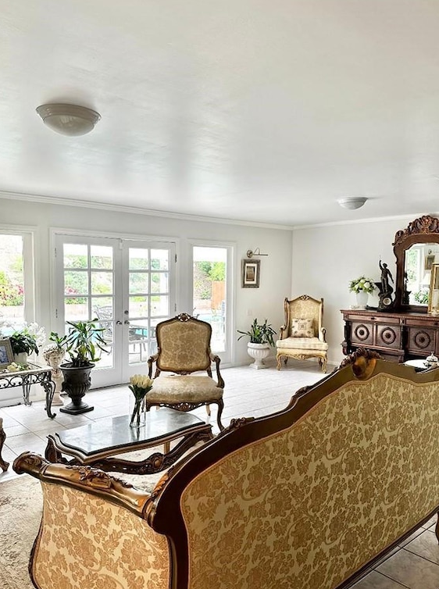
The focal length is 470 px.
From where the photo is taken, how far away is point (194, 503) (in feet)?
4.08

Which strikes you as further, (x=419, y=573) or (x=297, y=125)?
(x=297, y=125)

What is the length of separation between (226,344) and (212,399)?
323cm

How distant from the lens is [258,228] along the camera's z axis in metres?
7.70

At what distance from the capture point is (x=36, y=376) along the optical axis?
179 inches

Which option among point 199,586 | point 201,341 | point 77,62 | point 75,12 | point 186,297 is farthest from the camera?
point 186,297

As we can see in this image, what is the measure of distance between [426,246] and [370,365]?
523 cm

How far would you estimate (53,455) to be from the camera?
2.88 m

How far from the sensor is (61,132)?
101 inches

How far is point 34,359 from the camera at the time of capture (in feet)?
17.8

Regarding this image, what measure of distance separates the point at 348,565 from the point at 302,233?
6.59 metres

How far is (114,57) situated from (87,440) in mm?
2142

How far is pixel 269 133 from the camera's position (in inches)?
113

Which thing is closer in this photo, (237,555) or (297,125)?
(237,555)

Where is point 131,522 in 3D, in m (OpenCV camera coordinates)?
(-0.24, 0.63, 1.29)

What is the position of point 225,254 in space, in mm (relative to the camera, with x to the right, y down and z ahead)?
(94, -630, 7392)

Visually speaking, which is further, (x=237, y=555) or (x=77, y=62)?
(x=77, y=62)

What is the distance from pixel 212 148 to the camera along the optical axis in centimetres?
319

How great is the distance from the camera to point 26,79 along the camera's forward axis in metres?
2.13

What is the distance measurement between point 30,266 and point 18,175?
1442mm

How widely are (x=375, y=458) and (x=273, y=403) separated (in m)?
3.54

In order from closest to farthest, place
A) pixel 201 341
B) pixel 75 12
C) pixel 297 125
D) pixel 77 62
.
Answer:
pixel 75 12
pixel 77 62
pixel 297 125
pixel 201 341

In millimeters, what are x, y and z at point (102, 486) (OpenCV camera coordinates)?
(-330, 542, 1311)
